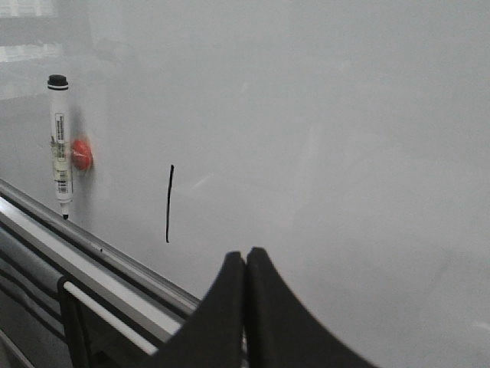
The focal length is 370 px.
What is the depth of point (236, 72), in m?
0.218
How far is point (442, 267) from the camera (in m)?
0.190
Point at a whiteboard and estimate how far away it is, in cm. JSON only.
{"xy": [320, 128], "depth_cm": 19.9}
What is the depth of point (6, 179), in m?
0.490
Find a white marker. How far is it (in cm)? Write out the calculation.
Pixel: (57, 83)
Edges: (51, 147), (69, 146)
Size in pixels = √((69 − 51)² + (147 − 146)²) = 18 px
Physical size ≈ 1.5 cm
Distance from the camera = focal length × physical size / size in pixels = 370 × 1.5 / 18 = 30.8 cm
